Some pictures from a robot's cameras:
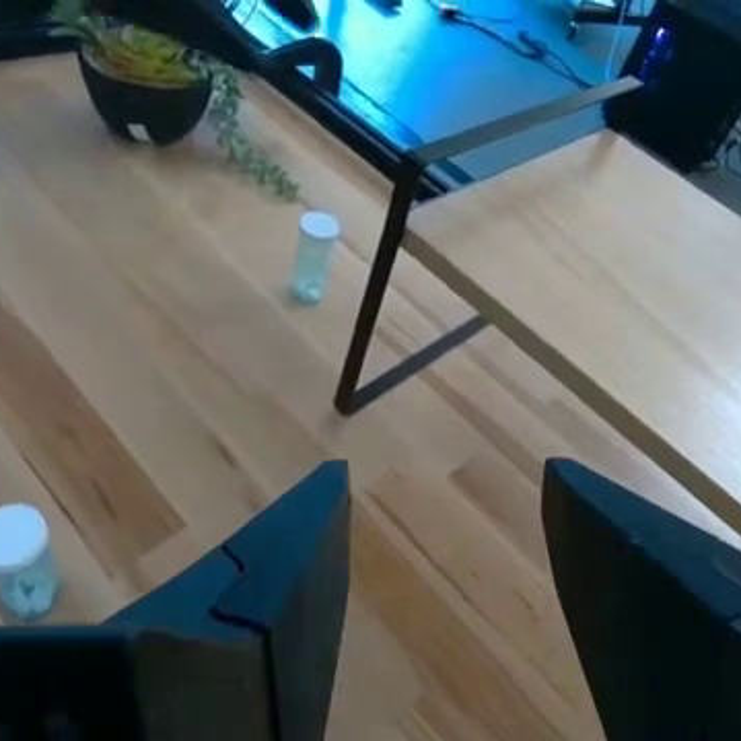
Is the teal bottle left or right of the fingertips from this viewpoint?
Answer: Left.
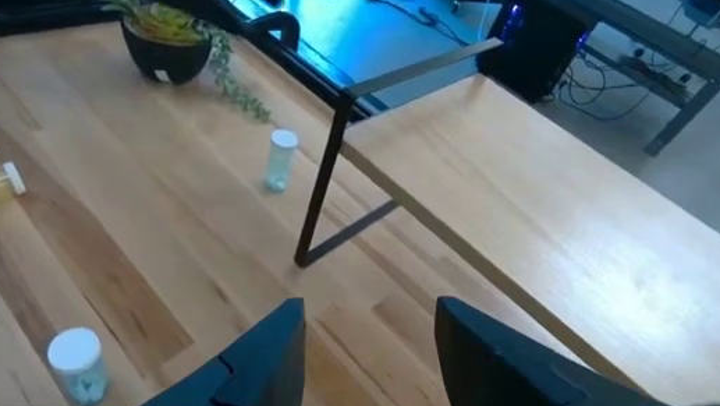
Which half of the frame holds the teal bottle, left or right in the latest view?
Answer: Left.
